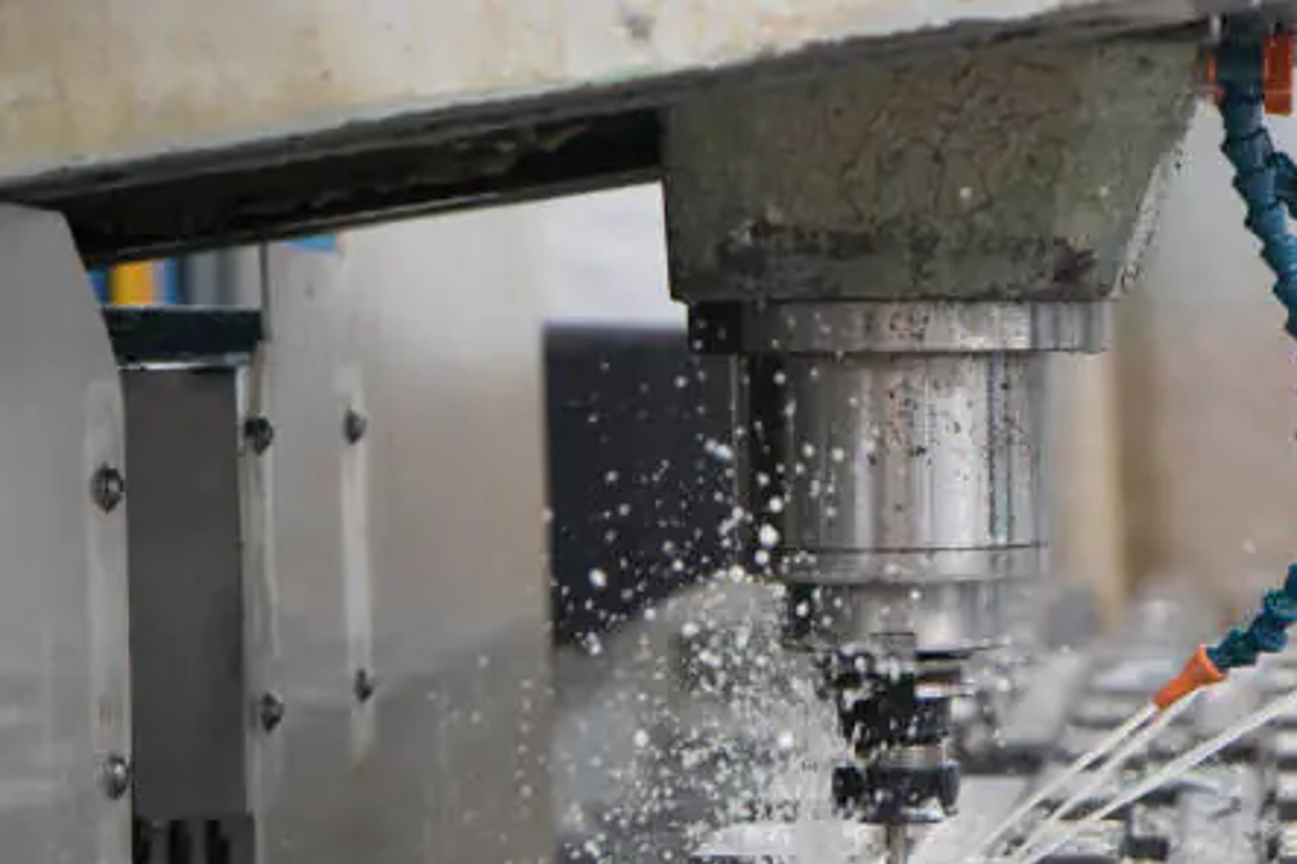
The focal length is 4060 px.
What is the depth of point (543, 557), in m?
2.794
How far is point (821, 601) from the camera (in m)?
1.837
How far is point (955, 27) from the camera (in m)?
1.659
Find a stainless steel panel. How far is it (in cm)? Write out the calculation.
Position in the image: (188, 593)
Edges: (182, 370), (194, 815)
Size in pixels = sqrt((194 - 182)^2 + (815 - 370)^2) = 445 px
Real size: about 24.2 cm
Distance from the camera = focal length * real size / size in pixels = 4060 * 24.2 / 445 = 220.8 cm
